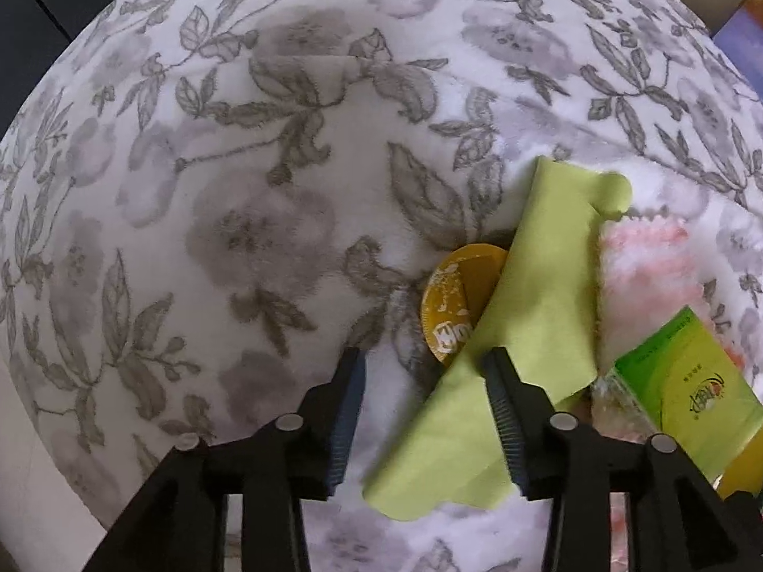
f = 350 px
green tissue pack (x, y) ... x=692, y=388
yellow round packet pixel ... x=457, y=297
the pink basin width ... not in this picture
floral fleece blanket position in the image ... x=252, y=160
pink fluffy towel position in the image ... x=645, y=268
